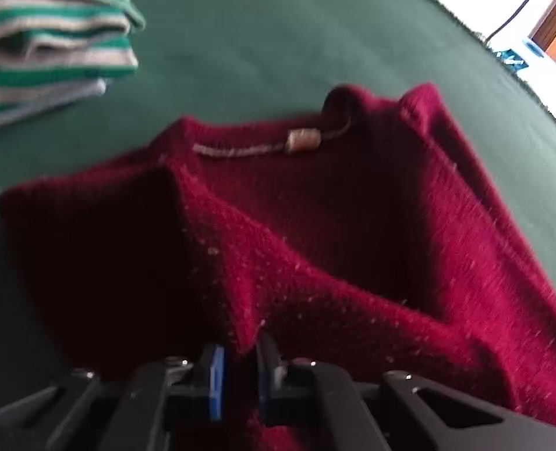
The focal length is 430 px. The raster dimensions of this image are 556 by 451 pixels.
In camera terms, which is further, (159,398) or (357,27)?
(357,27)

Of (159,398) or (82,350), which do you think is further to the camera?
(82,350)

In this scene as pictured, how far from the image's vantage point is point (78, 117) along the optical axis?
0.752 ft

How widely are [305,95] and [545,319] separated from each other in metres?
0.217

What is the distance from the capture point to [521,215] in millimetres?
308

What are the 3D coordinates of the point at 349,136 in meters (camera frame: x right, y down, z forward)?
(0.047, -0.058, 0.280)

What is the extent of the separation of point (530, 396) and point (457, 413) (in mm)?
153

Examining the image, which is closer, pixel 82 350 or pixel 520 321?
pixel 82 350

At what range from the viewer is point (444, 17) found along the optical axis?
51.0cm

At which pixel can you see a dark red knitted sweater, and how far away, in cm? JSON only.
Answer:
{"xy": [377, 229], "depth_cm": 24.0}

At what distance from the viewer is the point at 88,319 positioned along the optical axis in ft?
0.504

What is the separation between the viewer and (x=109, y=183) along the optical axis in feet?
0.494

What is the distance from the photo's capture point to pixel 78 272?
0.158 meters

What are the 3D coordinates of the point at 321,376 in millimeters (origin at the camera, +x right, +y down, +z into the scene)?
(10, 34, 93)

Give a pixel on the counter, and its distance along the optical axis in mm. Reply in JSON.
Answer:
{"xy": [290, 14], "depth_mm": 372}

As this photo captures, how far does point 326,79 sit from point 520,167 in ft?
0.626

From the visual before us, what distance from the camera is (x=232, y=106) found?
271 millimetres

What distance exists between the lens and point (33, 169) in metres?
0.200

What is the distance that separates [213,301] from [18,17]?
0.532 ft
